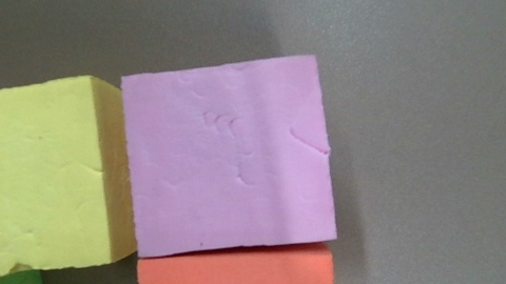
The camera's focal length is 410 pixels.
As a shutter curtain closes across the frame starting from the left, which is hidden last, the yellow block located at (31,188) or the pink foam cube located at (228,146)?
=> the pink foam cube
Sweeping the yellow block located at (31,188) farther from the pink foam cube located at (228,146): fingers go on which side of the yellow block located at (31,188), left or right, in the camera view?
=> right
